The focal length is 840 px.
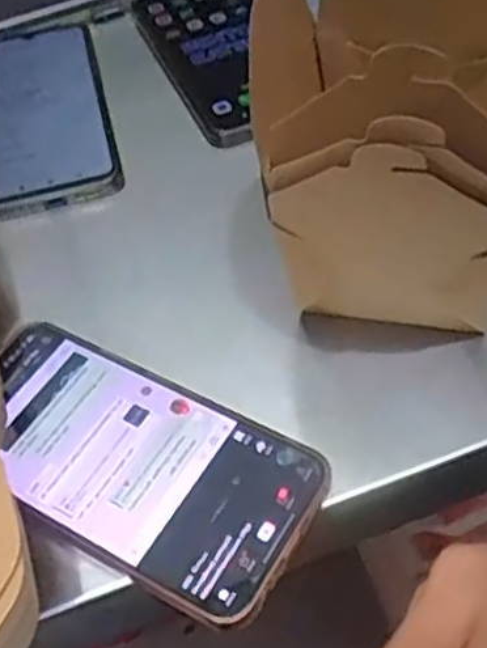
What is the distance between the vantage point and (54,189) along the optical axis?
1.561 feet

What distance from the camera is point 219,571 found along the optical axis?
31.6 cm

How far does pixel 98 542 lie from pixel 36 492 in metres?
0.036

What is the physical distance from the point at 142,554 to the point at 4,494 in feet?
0.188

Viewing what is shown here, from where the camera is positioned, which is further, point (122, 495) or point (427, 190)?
point (122, 495)

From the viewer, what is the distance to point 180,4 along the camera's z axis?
1.907 ft

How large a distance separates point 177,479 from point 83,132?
0.250m

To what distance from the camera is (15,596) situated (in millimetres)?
276

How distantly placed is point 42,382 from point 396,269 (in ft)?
0.540

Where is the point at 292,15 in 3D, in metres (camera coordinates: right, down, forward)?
(0.022, -0.135, 0.363)

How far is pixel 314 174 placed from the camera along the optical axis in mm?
303

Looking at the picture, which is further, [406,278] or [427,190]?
[406,278]

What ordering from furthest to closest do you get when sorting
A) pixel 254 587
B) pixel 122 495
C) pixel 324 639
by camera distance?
1. pixel 324 639
2. pixel 122 495
3. pixel 254 587

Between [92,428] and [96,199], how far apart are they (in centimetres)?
16.3

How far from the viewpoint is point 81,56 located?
0.556m

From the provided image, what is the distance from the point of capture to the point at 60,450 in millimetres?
357

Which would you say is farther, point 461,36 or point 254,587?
point 461,36

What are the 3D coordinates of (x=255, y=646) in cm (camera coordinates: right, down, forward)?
(1.4, 33.3, 88.3)

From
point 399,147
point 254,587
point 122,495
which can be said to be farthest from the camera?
point 122,495

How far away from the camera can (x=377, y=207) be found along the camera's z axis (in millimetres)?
308

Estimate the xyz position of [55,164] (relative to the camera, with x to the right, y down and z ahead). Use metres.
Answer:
(-0.107, -0.092, 0.489)

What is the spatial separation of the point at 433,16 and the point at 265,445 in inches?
7.93

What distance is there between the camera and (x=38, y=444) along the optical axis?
0.361 m
